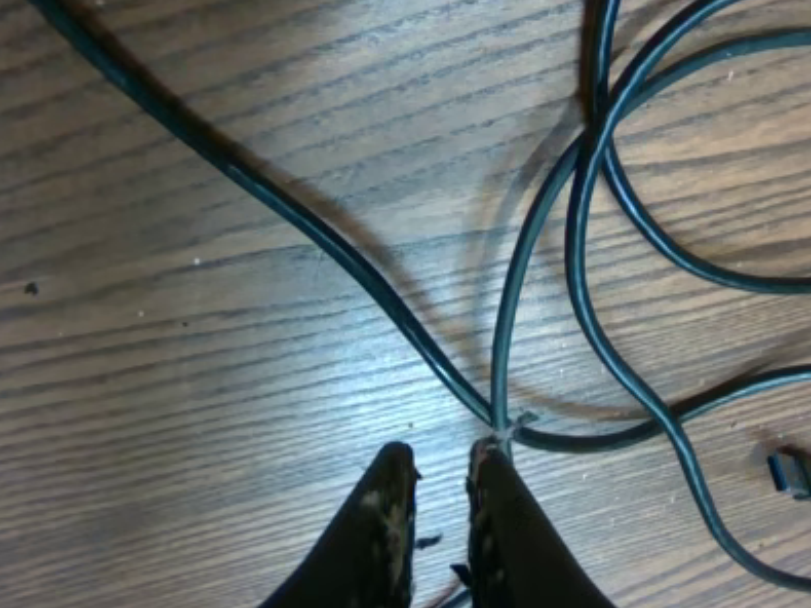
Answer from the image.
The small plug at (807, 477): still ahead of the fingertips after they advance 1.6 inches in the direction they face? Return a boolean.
true
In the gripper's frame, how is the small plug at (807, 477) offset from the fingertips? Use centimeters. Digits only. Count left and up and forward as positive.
(-12, -10, 10)
